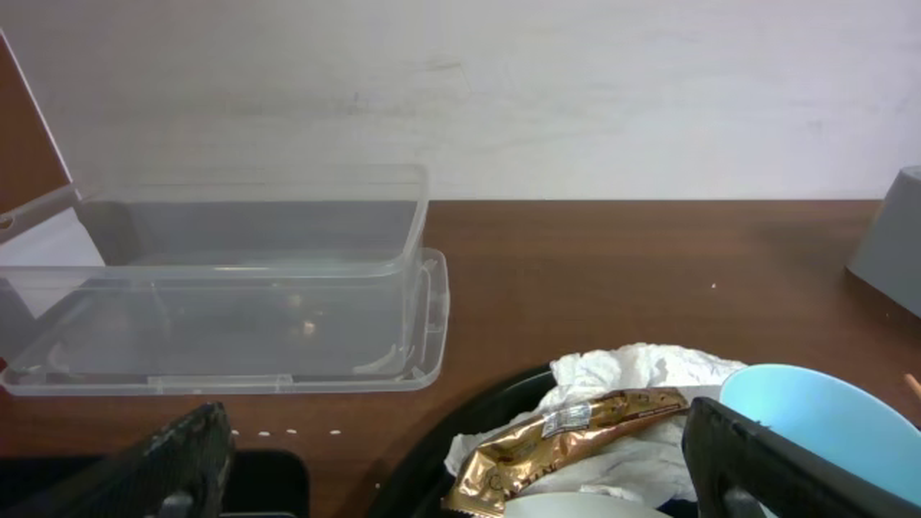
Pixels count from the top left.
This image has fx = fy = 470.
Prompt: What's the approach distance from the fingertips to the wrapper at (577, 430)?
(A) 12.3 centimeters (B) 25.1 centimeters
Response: (A) 12.3 centimeters

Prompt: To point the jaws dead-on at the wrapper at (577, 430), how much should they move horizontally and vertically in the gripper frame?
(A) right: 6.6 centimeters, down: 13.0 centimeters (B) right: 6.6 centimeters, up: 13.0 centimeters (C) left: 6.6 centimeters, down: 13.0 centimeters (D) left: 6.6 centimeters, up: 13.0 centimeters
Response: (A) right: 6.6 centimeters, down: 13.0 centimeters

